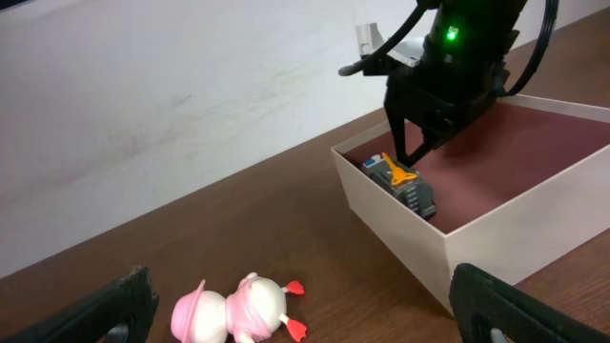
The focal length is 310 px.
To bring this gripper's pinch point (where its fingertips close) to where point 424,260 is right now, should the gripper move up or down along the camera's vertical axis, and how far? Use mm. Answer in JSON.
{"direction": "down", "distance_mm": 38}

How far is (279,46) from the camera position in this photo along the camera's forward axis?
56.2 cm

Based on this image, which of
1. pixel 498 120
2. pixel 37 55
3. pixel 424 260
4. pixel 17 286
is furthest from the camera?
pixel 17 286

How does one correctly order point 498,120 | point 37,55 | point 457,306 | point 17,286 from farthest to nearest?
1. point 17,286
2. point 37,55
3. point 498,120
4. point 457,306

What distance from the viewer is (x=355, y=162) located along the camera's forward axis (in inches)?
15.00

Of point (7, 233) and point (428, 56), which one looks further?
point (7, 233)

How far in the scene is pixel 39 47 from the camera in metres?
0.468

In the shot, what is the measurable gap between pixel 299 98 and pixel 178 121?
23.1cm

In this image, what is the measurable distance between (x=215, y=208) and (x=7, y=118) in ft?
1.177

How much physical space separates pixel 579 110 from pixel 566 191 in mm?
101

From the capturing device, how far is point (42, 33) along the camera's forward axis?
0.463m

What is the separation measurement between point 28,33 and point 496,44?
613 millimetres

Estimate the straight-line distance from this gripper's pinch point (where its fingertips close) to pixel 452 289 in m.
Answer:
0.047

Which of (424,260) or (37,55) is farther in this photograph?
(37,55)

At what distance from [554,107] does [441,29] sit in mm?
158

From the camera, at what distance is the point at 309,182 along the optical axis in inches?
19.84

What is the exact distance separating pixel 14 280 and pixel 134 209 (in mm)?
235

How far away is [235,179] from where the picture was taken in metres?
0.606

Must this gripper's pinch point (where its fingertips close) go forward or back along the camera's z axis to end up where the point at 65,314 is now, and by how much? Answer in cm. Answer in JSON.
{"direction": "back", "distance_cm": 3.1}

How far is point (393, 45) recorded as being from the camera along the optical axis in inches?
11.15

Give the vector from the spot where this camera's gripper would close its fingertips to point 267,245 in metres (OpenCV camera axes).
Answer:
(-0.050, 0.061, 0.308)

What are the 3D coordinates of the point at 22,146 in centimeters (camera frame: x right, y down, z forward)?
(-47.5, -4.4, 51.2)

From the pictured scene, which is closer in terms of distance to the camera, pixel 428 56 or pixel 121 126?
pixel 428 56

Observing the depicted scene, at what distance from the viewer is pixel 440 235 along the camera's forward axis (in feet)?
0.690

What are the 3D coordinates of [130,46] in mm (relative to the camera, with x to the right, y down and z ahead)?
(-287, -206, 499)

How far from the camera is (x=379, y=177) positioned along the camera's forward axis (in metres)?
0.319

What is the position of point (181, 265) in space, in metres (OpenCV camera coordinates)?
(-0.173, 0.129, 0.427)
